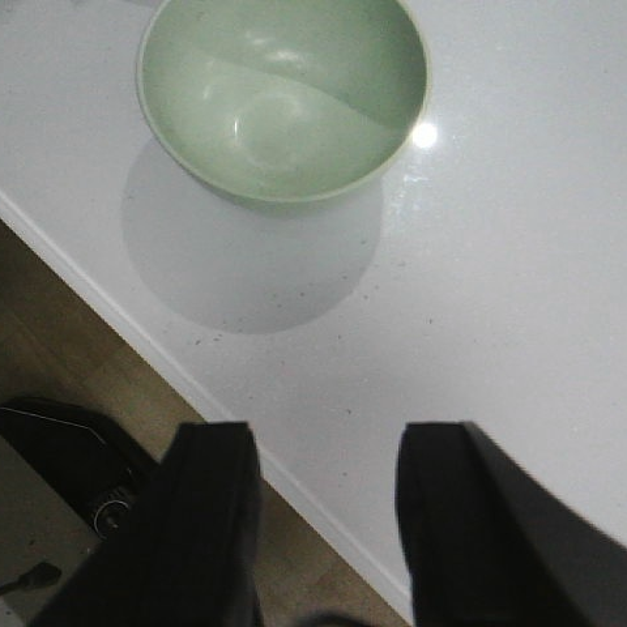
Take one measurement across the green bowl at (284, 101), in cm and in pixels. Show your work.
Actual size ≈ 12.6 cm
Edges: (140, 100), (423, 100)
Size in the image = 423 − 140 = 283 px
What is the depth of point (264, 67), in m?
0.344
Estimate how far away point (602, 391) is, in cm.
32.1
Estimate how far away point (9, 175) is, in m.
0.342
